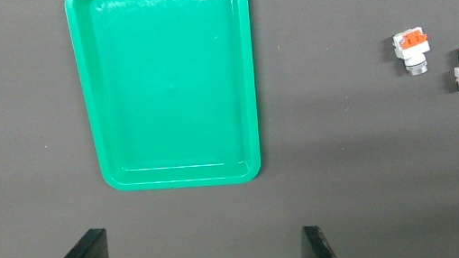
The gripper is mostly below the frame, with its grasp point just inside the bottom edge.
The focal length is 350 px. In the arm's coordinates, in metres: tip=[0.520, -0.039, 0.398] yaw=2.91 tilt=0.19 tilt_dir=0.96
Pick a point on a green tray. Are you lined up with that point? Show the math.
Green tray: at (162, 39)
Spot straight below the gripper: (238, 93)
Offset right in the picture ≈ -0.116 m
Offset up in the picture ≈ 0.086 m
Picture right, in the arm's axes = (cos(yaw), sin(yaw)) = (cos(2.91), sin(2.91)) = (-0.973, 0.230)
Picture up, in the arm's axes = (-sin(yaw), cos(yaw)) = (-0.230, -0.973)
Move = offset right × picture right + offset up × picture up = -0.116 × (-0.973, 0.230) + 0.086 × (-0.230, -0.973) = (0.093, -0.110) m
Target = tip + move = (0.520, -0.039) + (0.093, -0.110) = (0.613, -0.149) m
Length of the move = √(0.093² + (-0.110)²) = 0.144 m
Lined up (within 0.02 m)? 0.144 ≥ 0.02, so no
